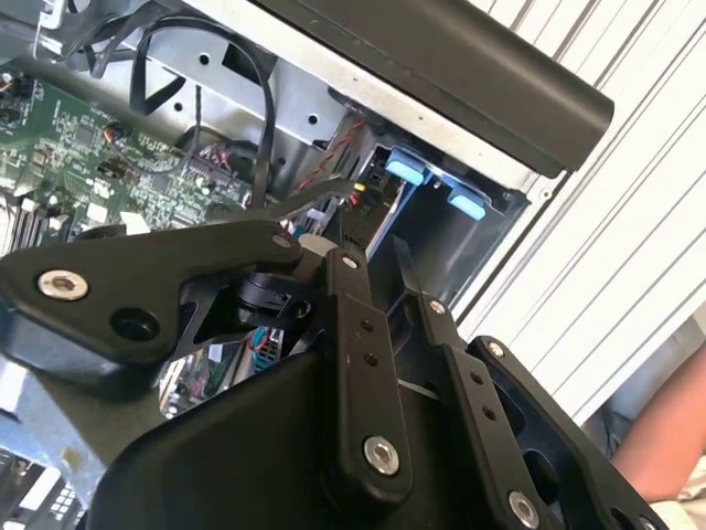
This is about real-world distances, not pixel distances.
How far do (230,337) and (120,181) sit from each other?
272 mm

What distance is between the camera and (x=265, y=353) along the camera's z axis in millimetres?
277

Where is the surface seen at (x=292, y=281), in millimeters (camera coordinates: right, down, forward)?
(-15, 4, 109)

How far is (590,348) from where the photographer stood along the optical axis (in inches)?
16.49

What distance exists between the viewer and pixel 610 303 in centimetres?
39.8

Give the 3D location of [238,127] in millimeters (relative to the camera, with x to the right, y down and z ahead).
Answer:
(-82, -99, 315)

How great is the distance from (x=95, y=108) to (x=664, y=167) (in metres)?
0.432

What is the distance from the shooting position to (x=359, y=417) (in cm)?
6.8

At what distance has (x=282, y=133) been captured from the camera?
1.046 ft

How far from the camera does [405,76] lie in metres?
0.157

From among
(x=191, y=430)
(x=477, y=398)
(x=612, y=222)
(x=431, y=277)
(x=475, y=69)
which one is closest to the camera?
(x=191, y=430)

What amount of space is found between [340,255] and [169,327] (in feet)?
0.192

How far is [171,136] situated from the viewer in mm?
317

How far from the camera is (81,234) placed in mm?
326

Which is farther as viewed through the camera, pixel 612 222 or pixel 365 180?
pixel 612 222

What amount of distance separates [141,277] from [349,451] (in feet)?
0.150

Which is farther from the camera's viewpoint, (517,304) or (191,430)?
(517,304)

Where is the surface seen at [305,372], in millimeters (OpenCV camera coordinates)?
(-9, 21, 83)

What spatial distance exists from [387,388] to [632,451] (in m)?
0.745

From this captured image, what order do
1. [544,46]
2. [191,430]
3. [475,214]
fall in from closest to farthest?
[191,430]
[475,214]
[544,46]

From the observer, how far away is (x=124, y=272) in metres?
0.075

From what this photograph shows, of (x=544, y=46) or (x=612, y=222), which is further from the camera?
(x=612, y=222)

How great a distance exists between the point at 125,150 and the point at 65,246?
0.906 feet
